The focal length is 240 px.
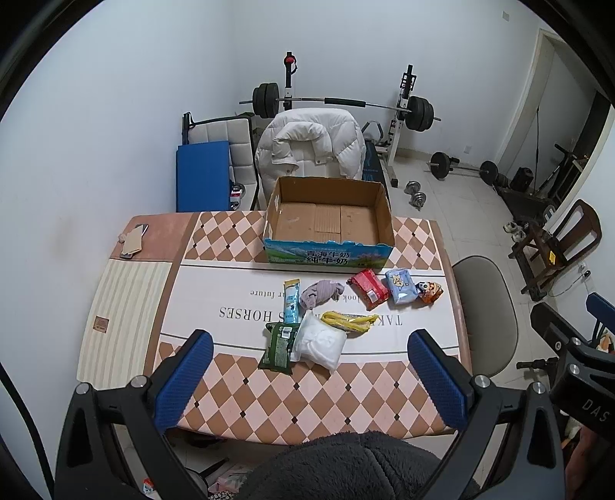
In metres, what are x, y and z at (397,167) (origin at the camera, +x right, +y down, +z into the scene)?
(0.927, -1.000, 2.175)

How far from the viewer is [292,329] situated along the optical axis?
1.696ft

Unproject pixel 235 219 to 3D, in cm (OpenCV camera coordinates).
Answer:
(-22.9, -14.2, 71.8)

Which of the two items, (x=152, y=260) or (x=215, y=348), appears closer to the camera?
(x=215, y=348)

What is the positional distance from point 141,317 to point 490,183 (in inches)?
133.59

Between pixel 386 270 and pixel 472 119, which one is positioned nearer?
pixel 386 270

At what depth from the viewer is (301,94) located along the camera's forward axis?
1.74 meters

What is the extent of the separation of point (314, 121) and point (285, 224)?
69.2 cm

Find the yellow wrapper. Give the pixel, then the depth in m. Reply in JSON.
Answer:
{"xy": [349, 321], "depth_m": 0.526}

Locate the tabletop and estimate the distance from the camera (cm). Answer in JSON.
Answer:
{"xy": [307, 400], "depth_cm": 44.1}

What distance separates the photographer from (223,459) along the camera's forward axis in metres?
0.84

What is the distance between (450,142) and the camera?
2066mm

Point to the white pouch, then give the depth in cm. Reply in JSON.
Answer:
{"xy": [318, 342], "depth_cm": 49.9}

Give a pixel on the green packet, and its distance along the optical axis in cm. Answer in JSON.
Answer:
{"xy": [278, 346], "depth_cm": 50.0}

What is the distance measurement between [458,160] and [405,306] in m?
2.60

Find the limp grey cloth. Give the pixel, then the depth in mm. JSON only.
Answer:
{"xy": [321, 292], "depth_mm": 573}

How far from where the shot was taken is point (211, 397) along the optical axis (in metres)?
0.43

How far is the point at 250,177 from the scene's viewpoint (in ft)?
4.11

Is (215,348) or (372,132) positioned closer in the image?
(215,348)

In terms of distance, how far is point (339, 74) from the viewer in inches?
61.74

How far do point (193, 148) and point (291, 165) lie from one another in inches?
20.88

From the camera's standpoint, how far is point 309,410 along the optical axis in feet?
1.41
